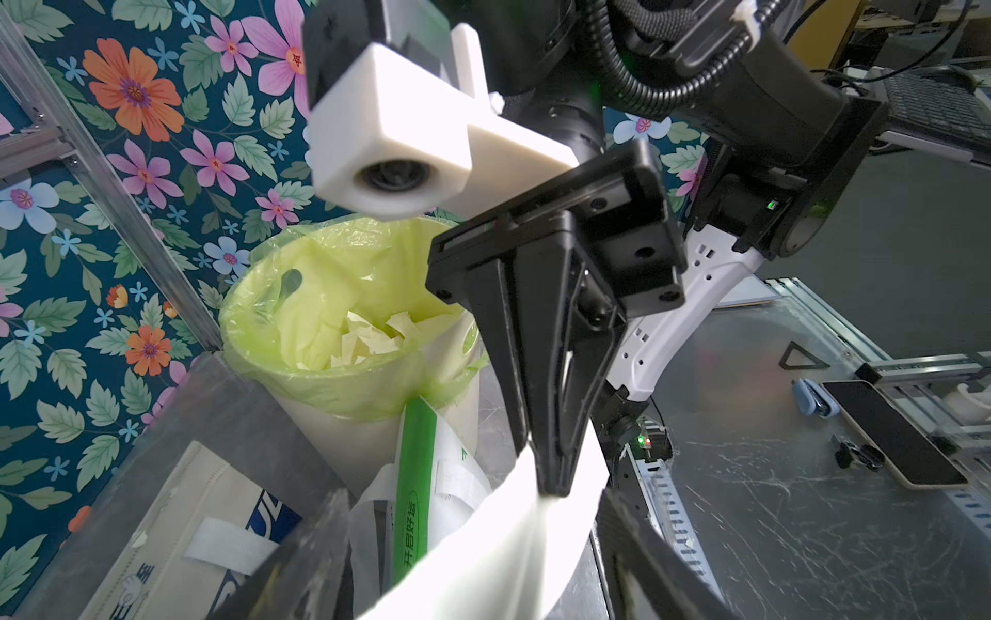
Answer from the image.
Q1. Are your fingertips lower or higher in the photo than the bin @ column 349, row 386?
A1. The fingertips are lower in the photo.

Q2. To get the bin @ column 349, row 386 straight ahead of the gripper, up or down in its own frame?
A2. Go down.

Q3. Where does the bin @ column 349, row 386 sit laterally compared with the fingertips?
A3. My estimate is 10.5 cm left.

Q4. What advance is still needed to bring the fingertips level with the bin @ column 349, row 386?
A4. About 16.5 cm along the axis.

